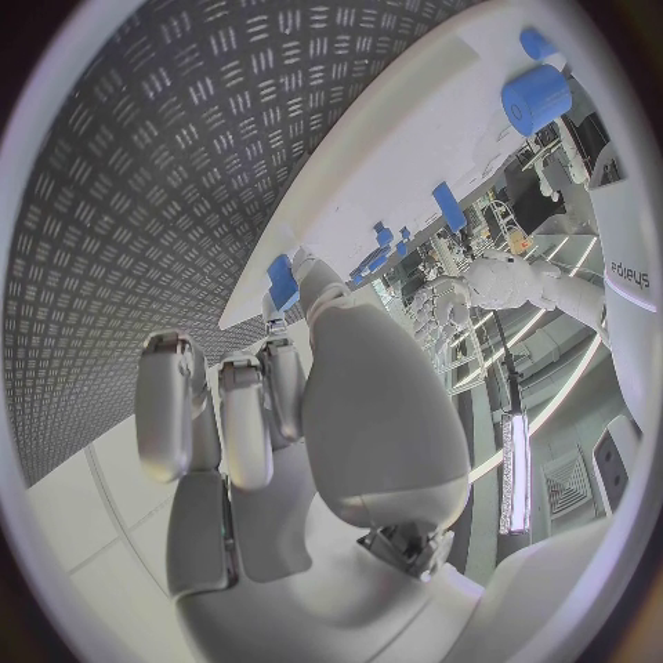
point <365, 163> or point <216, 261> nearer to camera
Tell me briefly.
Closer: point <365, 163>
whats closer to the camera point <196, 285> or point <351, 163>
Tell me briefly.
Point <351, 163>, it seems.
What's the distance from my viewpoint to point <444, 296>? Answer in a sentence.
That's 0.355 m.
